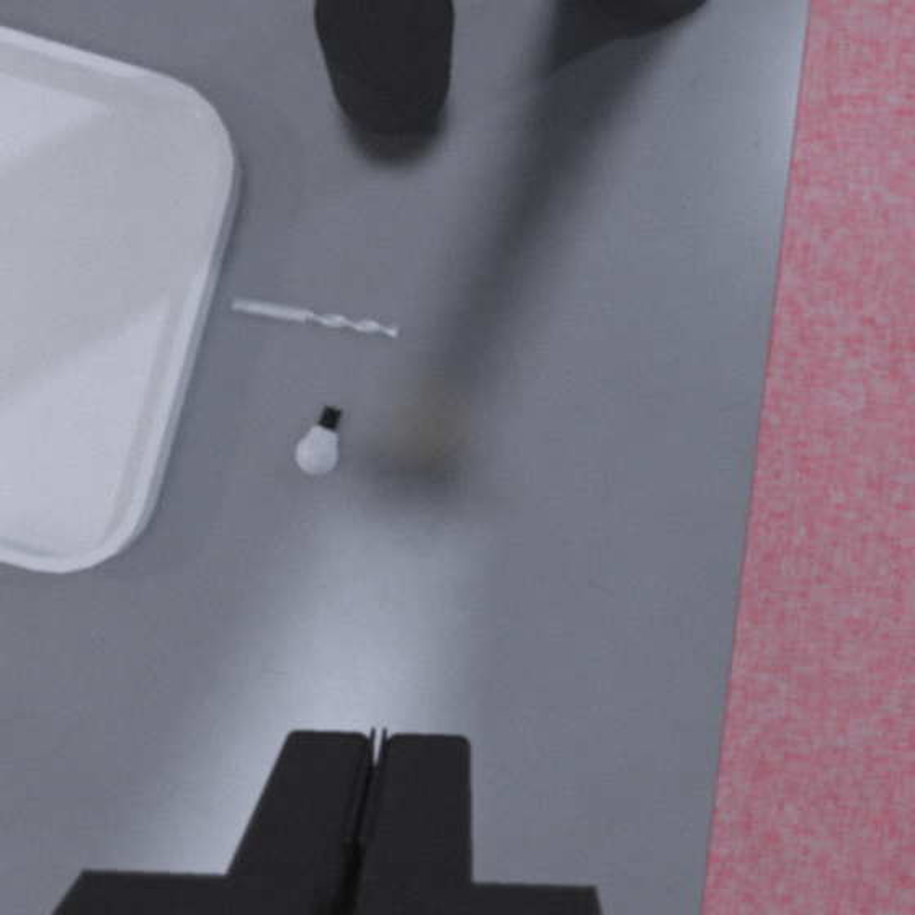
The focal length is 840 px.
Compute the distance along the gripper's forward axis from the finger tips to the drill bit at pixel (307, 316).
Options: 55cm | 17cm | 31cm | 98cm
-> 31cm
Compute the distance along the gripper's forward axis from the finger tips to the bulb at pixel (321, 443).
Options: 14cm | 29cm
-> 29cm
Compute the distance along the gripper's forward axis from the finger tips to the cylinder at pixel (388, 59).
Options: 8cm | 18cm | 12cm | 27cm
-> 27cm
